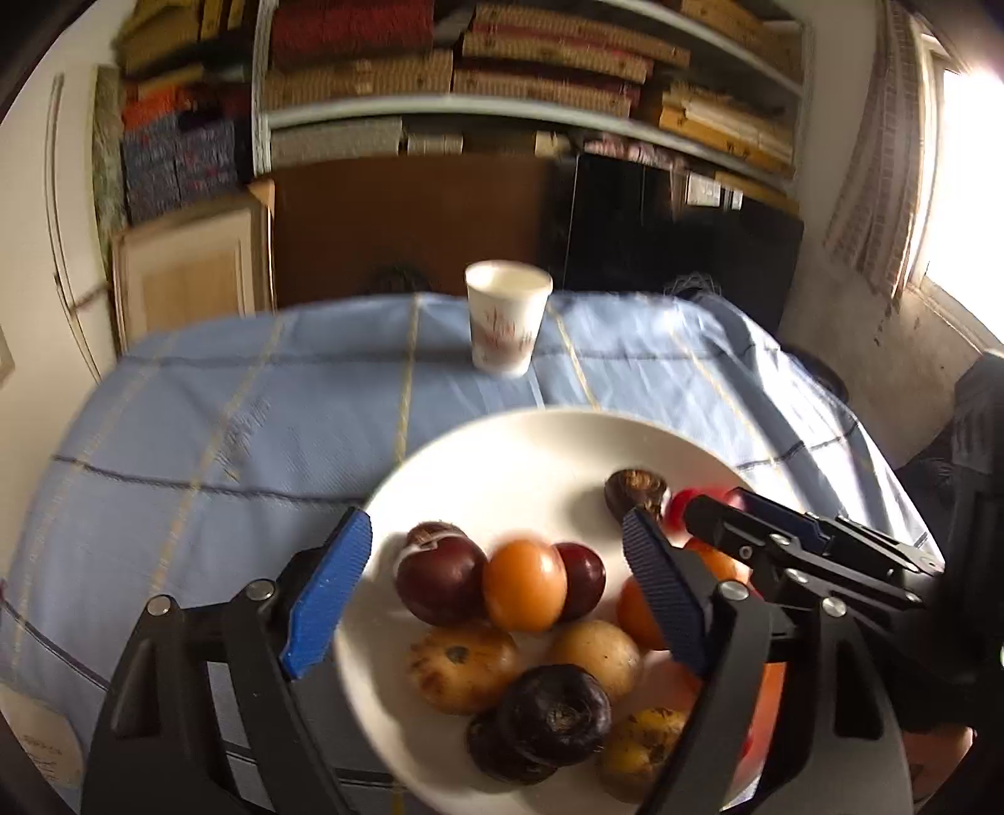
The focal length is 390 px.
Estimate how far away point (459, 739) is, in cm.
11.8
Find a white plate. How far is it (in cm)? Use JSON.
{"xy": [503, 433], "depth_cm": 24.2}
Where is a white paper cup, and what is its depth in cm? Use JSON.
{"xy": [506, 320], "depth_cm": 30.2}
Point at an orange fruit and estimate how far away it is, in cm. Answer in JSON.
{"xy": [523, 585], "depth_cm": 13.2}
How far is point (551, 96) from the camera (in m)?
0.819
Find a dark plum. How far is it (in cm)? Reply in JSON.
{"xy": [440, 578], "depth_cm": 13.6}
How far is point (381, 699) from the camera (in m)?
0.121
